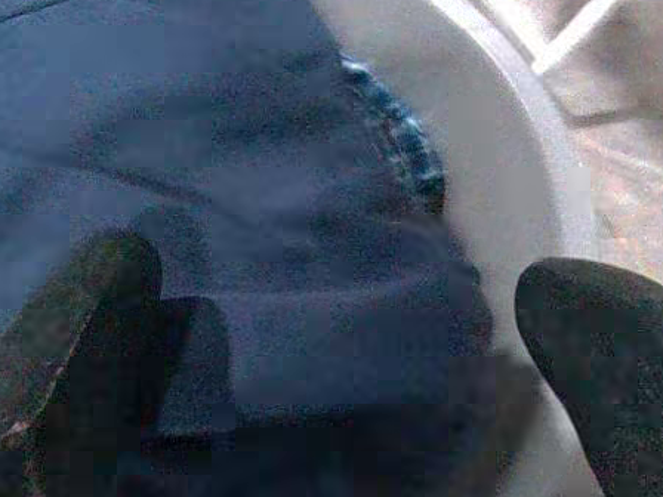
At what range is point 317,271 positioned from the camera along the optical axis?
13.8cm

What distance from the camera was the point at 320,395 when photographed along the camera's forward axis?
10.5 centimetres

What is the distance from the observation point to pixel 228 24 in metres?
0.215

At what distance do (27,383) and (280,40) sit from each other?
18.0 centimetres

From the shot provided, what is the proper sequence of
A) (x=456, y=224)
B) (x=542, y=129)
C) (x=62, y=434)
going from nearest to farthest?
(x=62, y=434) → (x=542, y=129) → (x=456, y=224)

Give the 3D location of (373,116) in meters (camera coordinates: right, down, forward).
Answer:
(0.021, -0.066, 0.300)

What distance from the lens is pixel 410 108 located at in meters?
0.313

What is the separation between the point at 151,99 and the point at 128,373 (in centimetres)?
8.2

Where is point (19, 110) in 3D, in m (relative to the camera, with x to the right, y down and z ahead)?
(-0.073, -0.032, 0.135)

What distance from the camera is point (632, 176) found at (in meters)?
0.972

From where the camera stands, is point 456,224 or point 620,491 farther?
point 456,224

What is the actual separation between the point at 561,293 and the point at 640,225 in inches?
37.42

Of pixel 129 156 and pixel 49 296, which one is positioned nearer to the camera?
pixel 49 296

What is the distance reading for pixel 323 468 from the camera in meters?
0.112

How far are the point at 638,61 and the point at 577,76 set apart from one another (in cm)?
12.5

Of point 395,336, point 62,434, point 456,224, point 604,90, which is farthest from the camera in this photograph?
point 604,90

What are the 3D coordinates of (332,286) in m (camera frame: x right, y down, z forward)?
(0.000, 0.008, 0.133)

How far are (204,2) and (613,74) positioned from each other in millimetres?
1027

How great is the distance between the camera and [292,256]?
0.138 meters

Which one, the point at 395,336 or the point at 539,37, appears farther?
the point at 539,37

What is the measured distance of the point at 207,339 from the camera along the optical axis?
0.102 m

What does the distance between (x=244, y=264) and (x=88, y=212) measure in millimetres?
35

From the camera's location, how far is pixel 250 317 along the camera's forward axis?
106 millimetres
